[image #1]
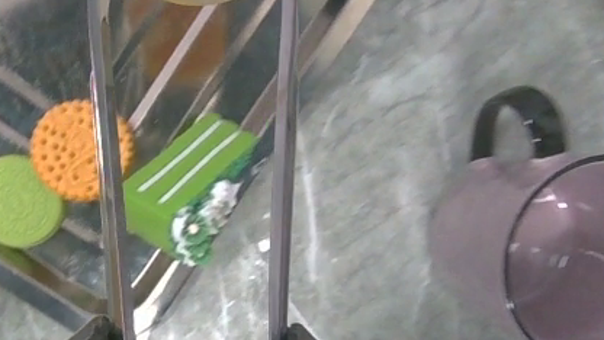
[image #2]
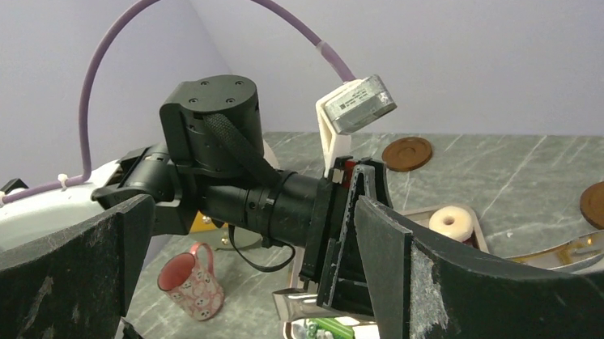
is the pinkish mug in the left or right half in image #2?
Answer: left
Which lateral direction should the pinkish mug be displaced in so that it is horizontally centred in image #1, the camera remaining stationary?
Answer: left
